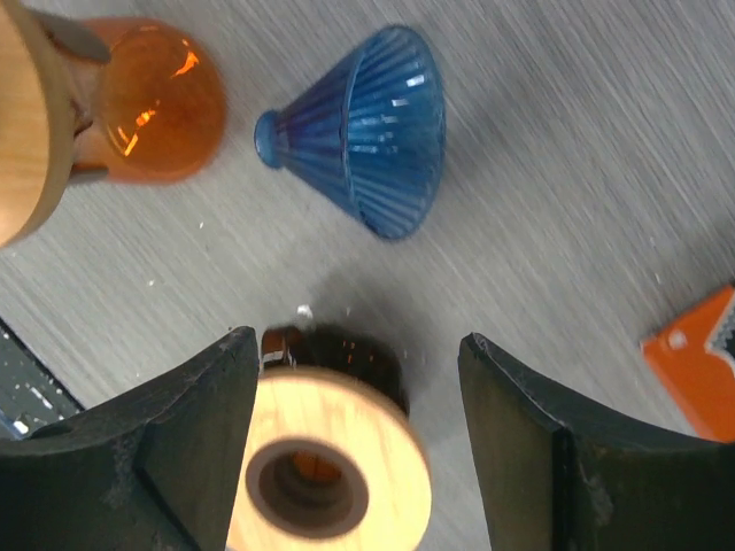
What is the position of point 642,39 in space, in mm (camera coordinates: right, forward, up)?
(134, 242, 115)

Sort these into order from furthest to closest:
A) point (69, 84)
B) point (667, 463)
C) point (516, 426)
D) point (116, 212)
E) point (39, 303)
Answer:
1. point (39, 303)
2. point (116, 212)
3. point (69, 84)
4. point (516, 426)
5. point (667, 463)

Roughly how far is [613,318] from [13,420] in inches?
17.14

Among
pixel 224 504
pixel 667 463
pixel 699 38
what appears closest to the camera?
pixel 667 463

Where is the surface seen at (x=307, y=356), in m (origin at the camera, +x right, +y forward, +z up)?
(-0.032, 0.264, -0.043)

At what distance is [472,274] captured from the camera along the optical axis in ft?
0.953

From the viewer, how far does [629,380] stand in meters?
0.295

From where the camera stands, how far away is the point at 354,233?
294 millimetres

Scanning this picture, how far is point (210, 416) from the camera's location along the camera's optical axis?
0.105 meters

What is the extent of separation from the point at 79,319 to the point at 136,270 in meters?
0.062

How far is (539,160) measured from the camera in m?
0.266

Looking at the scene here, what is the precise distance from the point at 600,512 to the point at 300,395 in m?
0.171

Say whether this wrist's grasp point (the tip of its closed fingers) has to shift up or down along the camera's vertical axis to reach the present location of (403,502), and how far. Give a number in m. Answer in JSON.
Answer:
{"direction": "down", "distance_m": 0.086}

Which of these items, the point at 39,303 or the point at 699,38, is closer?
the point at 699,38

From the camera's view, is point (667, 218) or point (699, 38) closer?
point (699, 38)

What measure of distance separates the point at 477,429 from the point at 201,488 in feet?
0.219

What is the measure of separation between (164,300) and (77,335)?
7.7 cm

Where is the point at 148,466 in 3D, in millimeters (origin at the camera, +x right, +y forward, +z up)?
(-34, 75, -29)

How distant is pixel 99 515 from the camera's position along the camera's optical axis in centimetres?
6.2

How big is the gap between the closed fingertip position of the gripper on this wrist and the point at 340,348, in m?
0.156

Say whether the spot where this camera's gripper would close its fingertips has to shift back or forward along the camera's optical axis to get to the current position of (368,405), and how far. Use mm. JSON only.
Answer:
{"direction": "forward", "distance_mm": 68}

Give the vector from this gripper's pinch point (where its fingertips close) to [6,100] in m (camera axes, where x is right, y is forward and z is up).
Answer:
(-0.107, 0.001, 0.073)

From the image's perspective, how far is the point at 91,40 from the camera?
0.197m

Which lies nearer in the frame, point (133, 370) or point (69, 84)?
point (69, 84)

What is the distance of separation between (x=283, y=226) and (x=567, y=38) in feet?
0.598

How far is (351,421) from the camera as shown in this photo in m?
0.220

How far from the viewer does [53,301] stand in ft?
1.119
